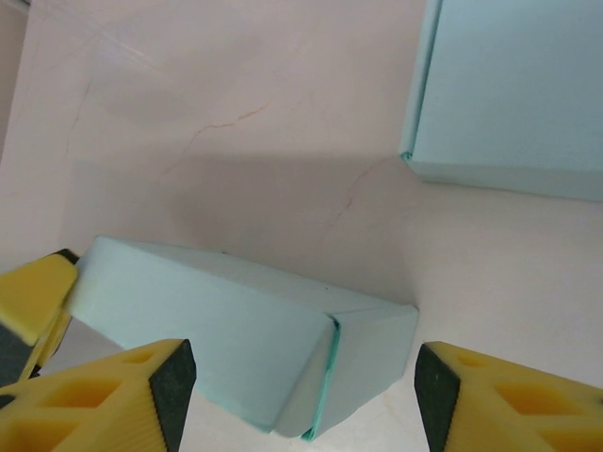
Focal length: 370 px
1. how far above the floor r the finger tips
about 12.9 cm
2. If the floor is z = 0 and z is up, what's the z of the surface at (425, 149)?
about 4.1 cm
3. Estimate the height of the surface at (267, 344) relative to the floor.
about 11.0 cm
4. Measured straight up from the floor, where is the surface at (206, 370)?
about 11.5 cm
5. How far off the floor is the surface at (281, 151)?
about 0.0 cm
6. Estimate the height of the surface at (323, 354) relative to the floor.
about 10.3 cm
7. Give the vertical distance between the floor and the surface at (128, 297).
about 11.1 cm
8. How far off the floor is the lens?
about 21.4 cm
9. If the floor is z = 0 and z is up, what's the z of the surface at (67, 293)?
about 11.8 cm
